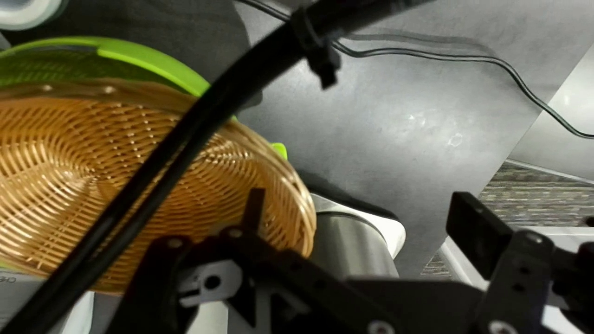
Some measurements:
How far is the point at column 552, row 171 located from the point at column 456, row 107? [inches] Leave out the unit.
69.9
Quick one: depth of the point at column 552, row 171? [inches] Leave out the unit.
66.7
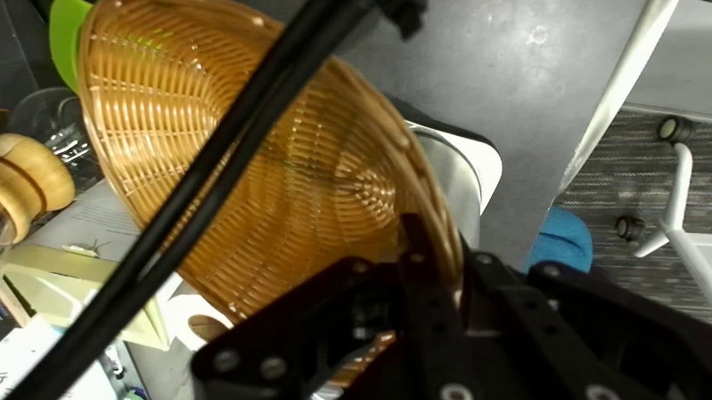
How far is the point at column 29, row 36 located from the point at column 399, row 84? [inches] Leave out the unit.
16.3
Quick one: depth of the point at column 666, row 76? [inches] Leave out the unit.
46.9
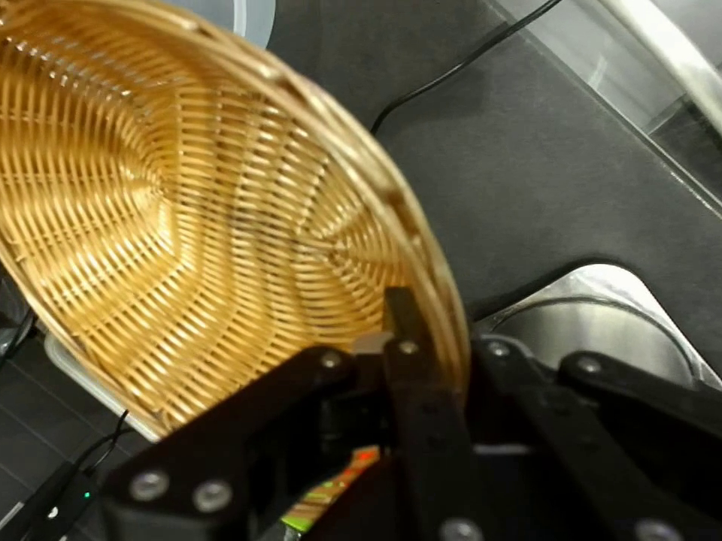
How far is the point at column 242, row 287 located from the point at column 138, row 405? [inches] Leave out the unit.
2.4
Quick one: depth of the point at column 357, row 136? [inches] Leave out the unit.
4.7
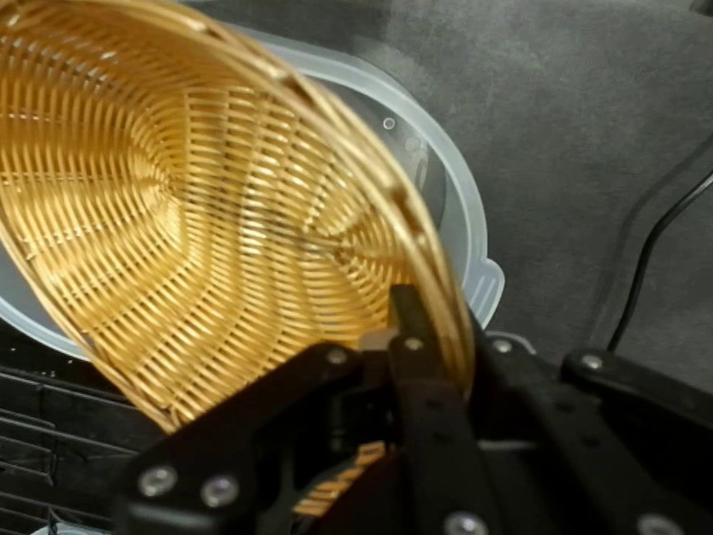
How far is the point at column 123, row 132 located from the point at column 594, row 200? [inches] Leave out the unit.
9.2
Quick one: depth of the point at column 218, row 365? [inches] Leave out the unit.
8.8
